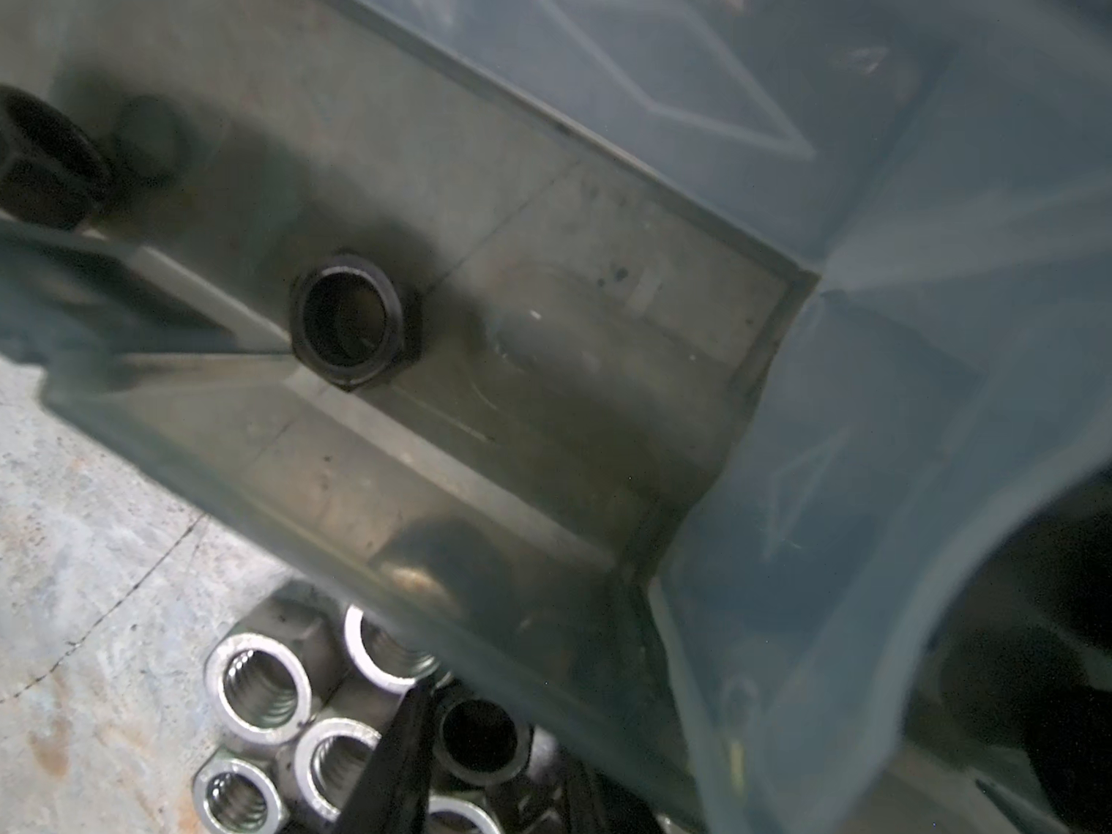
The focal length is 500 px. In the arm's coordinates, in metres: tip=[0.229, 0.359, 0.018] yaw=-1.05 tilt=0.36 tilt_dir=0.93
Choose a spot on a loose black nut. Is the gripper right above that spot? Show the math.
Loose black nut: at (481, 742)
Spot straight below the gripper: (487, 710)
Offset right in the image ≈ -0.001 m
Offset up in the image ≈ -0.008 m
Image right, in the arm's axes = (cos(yaw), sin(yaw)) = (cos(-1.05), sin(-1.05)) = (0.498, -0.867)
Image up, in the arm's axes = (-sin(yaw), cos(yaw)) = (0.867, 0.498)
Move = offset right × image right + offset up × image up = -0.001 × (0.498, -0.867) + (-0.008) × (0.867, 0.498) = (-0.007, -0.003) m
Goal = tip + move = (0.229, 0.359) + (-0.007, -0.003) = (0.222, 0.356) m
Distance to move = √((-0.007)² + (-0.003)²) = 0.008 m
Lined up (within 0.02 m)? 0.008 < 0.02, so yes
